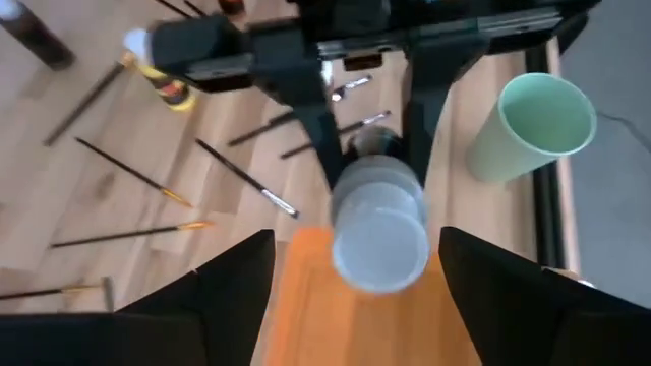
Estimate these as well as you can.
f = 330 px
Query: From the camera, how far is the pale green cup @ 534,128 (metres)? Tell me briefly.
Result: 0.332 m, roughly.
Query: camera to the spot at pixel 474,225 longer than camera to the spot at pixel 81,39?
Result: No.
Query: What is the depth value of the spot at pixel 477,77 (metres)? Tell me briefly.
Result: I'd say 0.428 m.
Query: What's the z-distance of the spot at pixel 560,163 from the camera (metres)? Tell me briefly.
Result: Its depth is about 0.373 m.
Query: Find out if the spot at pixel 209,338 is farther than 0.04 m from the camera
Result: Yes.
Query: What's the camera depth reading for the spot at pixel 323,338 (metres)? Tell me briefly.
Result: Estimated at 0.314 m.
